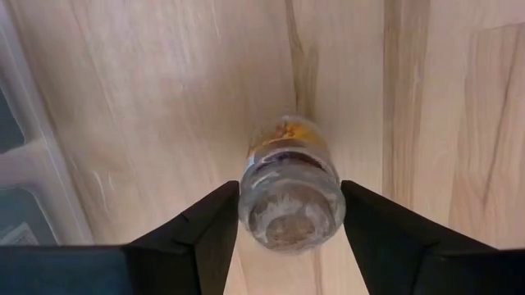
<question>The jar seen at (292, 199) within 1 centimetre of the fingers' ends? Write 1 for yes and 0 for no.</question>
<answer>0</answer>
